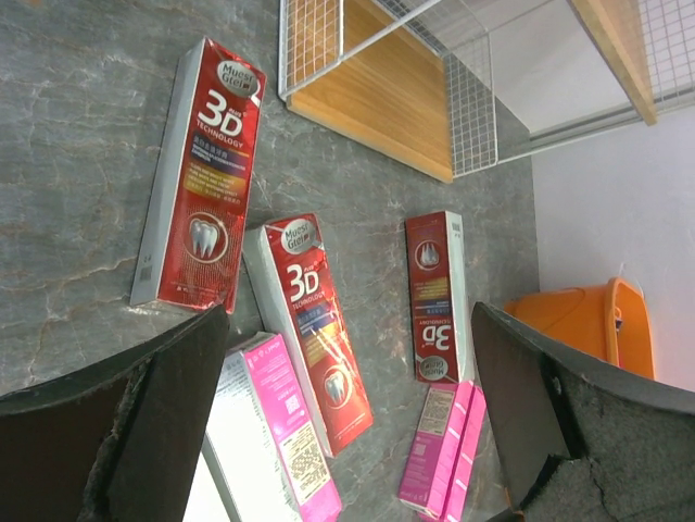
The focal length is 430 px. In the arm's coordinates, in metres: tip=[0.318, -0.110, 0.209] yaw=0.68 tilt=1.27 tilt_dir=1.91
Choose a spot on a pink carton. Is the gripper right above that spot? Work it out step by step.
Pink carton: pixel (424, 489)
Where the gripper would land: (136, 340)
Error right in the image: about 0.295 m
Error up in the image: about -0.144 m
Image right, in the arm's axes = (cos(yaw), sin(yaw)) = (cos(0.68), sin(0.68)) = (0.778, 0.629)
Image up, in the arm's axes = (-sin(yaw), cos(yaw)) = (-0.629, 0.778)
Move = error right * image right + error up * image up = 0.295 * (0.778, 0.629) + (-0.144) * (-0.629, 0.778) = (0.320, 0.074) m
Goal = tip + move = (0.318, -0.110) + (0.320, 0.074) = (0.638, -0.036) m
Distance to move = sqrt(0.320^2 + 0.074^2) = 0.328 m
Lined up (within 0.02 m)? 0.328 >= 0.02, so no
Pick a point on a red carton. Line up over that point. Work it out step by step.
Red carton: pixel (442, 339)
Where the gripper would land: (136, 340)
Error right in the image: about 0.317 m
Error up in the image: about 0.012 m
Image right, in the arm's axes = (cos(yaw), sin(yaw)) = (cos(0.68), sin(0.68)) = (0.778, 0.629)
Image up, in the arm's axes = (-sin(yaw), cos(yaw)) = (-0.629, 0.778)
Move = error right * image right + error up * image up = 0.317 * (0.778, 0.629) + 0.012 * (-0.629, 0.778) = (0.239, 0.209) m
Goal = tip + move = (0.318, -0.110) + (0.239, 0.209) = (0.557, 0.099) m
Distance to move = sqrt(0.239^2 + 0.209^2) = 0.317 m
Lined up before moving (within 0.02 m)? 0.317 >= 0.02, so no
